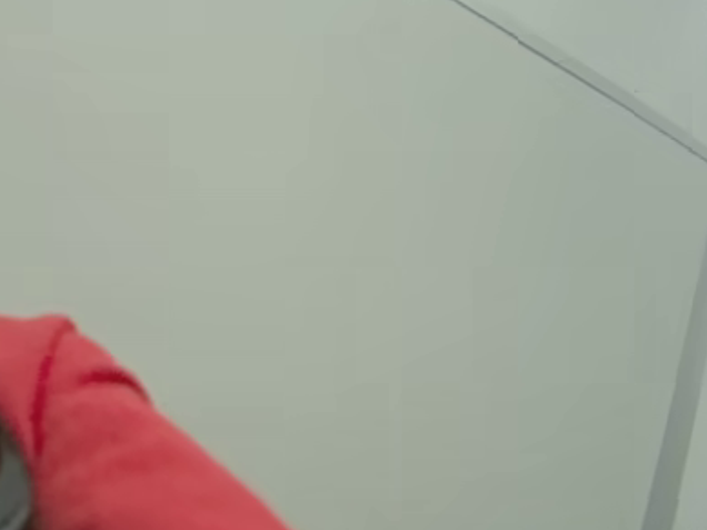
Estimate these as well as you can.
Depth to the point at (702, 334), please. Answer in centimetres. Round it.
120 centimetres

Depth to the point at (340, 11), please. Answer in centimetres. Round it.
83 centimetres

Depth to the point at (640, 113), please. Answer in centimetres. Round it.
113 centimetres

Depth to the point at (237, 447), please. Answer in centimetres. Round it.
77 centimetres

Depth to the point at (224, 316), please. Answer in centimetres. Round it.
76 centimetres

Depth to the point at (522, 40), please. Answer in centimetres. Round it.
99 centimetres

